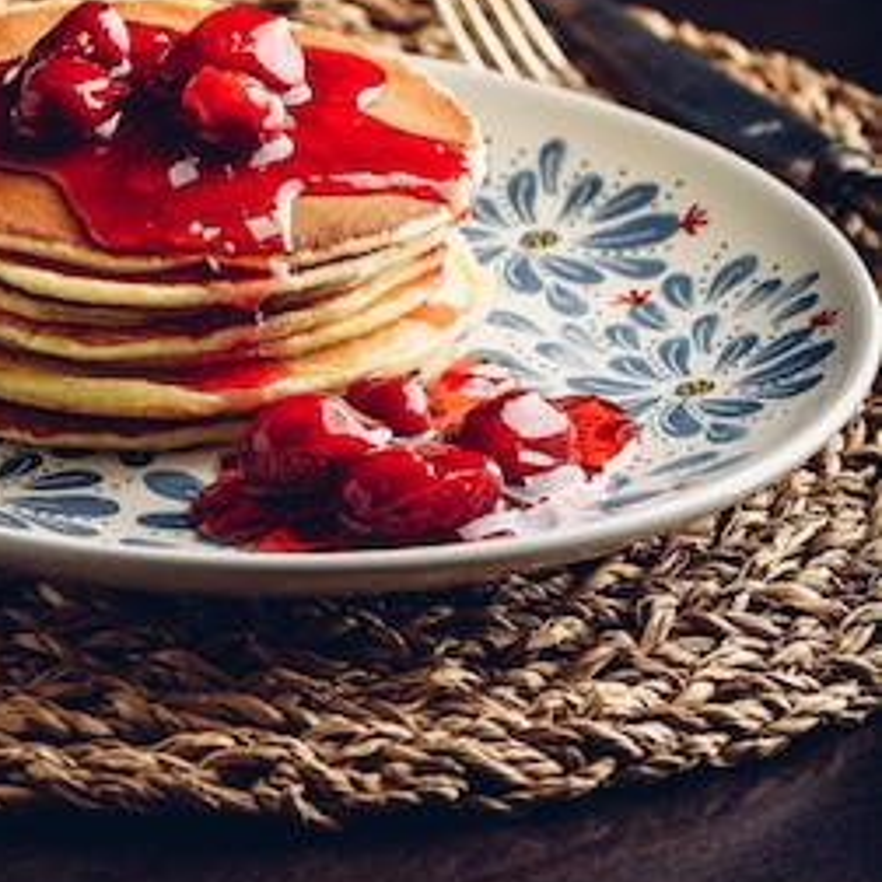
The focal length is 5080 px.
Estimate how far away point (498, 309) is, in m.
0.968
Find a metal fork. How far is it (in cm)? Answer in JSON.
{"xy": [498, 22], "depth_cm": 110.7}
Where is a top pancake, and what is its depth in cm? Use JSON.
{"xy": [40, 204], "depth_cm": 90.9}
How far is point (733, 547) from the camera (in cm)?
89.8
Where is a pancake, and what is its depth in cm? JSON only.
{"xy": [138, 225], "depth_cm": 90.0}
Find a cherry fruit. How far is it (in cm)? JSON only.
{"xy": [418, 491], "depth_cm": 86.0}
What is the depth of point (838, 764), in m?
0.843
